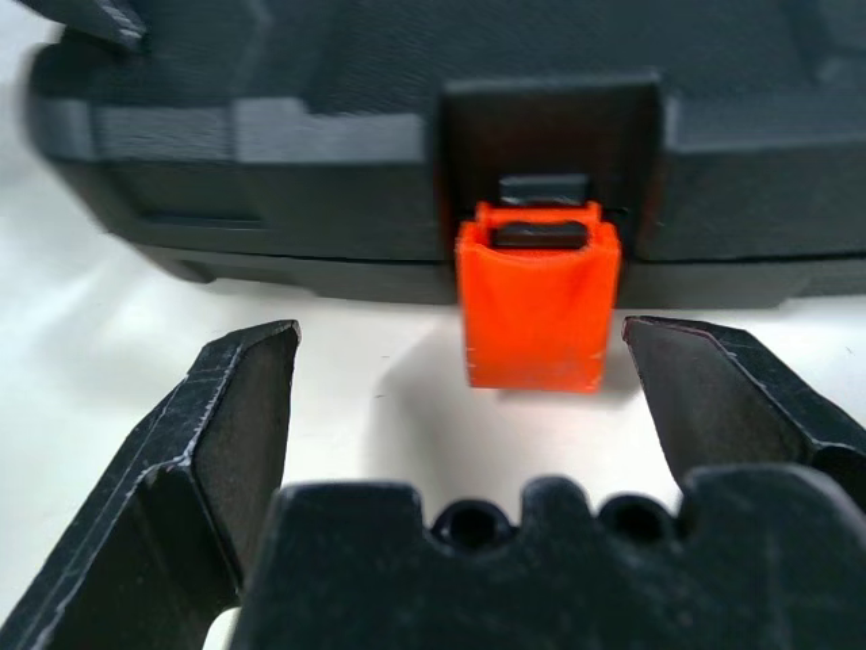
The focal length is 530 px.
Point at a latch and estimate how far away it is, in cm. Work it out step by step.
Pixel: (537, 312)
Edges: (458, 296), (616, 296)
Apparent size = 616 - 458 = 158 px
True size ≈ 2.9 cm
Depth = focal length · true size / apparent size = 530 · 2.9 / 158 = 9.7 cm
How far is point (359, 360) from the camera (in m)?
0.136
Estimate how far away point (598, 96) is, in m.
0.087
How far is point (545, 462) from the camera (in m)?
0.118
